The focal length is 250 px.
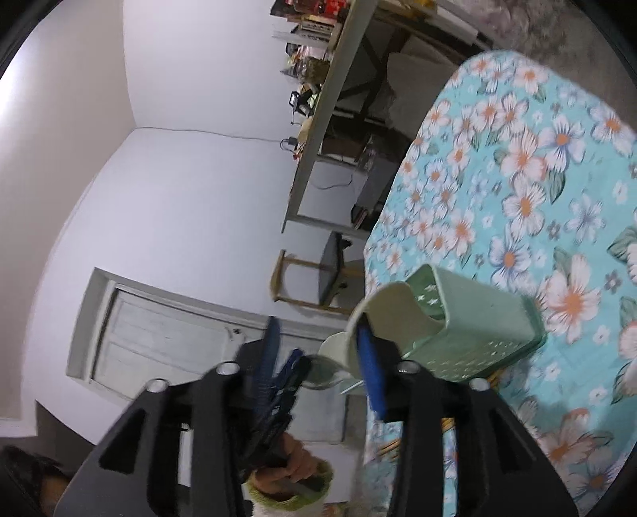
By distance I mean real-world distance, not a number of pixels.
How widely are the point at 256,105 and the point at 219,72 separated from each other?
500 mm

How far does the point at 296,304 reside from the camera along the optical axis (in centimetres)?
143.3

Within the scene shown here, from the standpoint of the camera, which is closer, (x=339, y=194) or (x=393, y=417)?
(x=393, y=417)

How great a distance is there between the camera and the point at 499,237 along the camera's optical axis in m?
0.224

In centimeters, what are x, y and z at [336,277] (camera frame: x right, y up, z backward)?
(10.8, -7.6, -128.0)

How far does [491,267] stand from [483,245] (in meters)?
0.031

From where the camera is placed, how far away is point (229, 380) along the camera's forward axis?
7.3cm

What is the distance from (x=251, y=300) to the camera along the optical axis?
5.010 feet

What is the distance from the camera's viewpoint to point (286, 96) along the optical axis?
1749mm

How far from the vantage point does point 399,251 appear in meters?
0.476

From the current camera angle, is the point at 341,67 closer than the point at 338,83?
Yes

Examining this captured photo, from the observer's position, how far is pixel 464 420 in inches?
2.21

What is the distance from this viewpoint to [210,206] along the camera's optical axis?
5.768ft

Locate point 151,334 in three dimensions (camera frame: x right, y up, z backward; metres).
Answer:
(-1.208, -0.526, -1.450)

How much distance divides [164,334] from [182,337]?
150mm

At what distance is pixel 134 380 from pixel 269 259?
137.7cm

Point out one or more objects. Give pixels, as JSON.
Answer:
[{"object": "pale spoon", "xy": [382, 314]}]
